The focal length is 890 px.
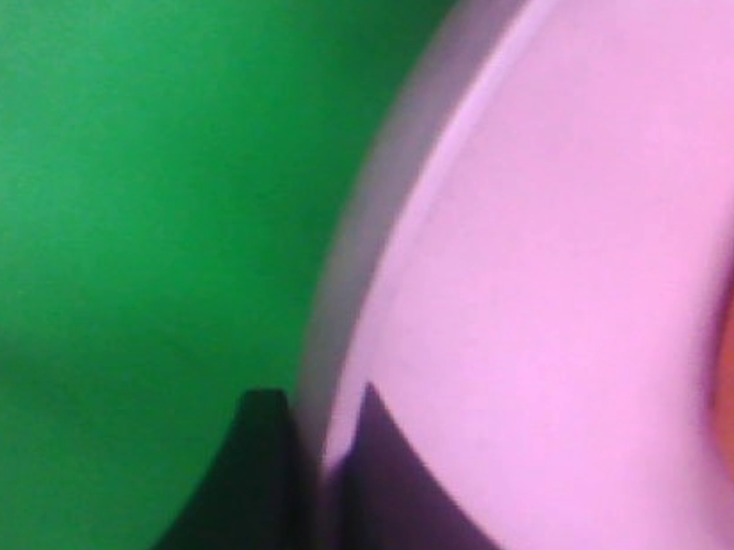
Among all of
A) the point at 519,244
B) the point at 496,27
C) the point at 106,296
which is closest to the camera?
the point at 496,27

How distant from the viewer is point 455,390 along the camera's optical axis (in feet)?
0.416

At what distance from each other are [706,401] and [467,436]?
4.7cm

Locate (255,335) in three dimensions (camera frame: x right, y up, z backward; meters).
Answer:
(-0.032, -0.017, -0.253)

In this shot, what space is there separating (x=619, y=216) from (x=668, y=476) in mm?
47

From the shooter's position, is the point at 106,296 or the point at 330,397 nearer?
the point at 330,397

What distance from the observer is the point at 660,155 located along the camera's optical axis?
13.1cm

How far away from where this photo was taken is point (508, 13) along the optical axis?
0.282 ft

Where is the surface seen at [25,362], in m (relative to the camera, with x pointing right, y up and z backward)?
(-0.084, -0.022, -0.216)

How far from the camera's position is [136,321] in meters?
0.230

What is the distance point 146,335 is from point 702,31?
0.159m

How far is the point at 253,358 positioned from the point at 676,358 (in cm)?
13.4

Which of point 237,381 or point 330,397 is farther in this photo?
point 237,381

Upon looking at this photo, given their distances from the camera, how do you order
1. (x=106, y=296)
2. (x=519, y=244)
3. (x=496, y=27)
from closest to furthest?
1. (x=496, y=27)
2. (x=519, y=244)
3. (x=106, y=296)

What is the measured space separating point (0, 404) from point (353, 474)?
0.153 meters

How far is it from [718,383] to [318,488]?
8.5cm

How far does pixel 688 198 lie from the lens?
13.8 centimetres

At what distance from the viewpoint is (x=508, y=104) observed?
114 millimetres

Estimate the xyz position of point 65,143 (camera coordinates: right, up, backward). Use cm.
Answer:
(-7.1, 3.1, -20.4)

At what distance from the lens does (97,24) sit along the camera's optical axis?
199mm

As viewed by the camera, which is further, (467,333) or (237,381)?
(237,381)

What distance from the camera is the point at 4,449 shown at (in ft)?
0.721

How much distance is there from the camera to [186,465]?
0.254 metres
